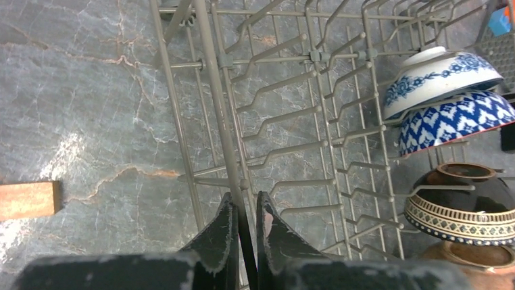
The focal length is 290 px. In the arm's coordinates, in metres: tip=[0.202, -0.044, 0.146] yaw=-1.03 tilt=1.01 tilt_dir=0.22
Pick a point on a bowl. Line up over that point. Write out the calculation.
Bowl: pixel (433, 81)
Going straight down, the gripper lands at: (184, 190)
Offset right in the picture ≈ 0.233 m
Offset up in the picture ≈ 0.108 m
Picture right, in the arm's axes = (cos(yaw), sin(yaw)) = (cos(-1.03), sin(-1.03)) = (0.515, -0.857)
Picture up, in the arm's axes = (-sin(yaw), cos(yaw)) = (0.857, 0.515)
Move = offset right × picture right + offset up × picture up = 0.233 × (0.515, -0.857) + 0.108 × (0.857, 0.515) = (0.213, -0.144) m
New position = tip + move = (0.202, -0.044) + (0.213, -0.144) = (0.415, -0.188) m
Distance to move = √(0.213² + (-0.144)²) = 0.257 m
Lined up before moving (within 0.02 m)? 0.257 ≥ 0.02, so no
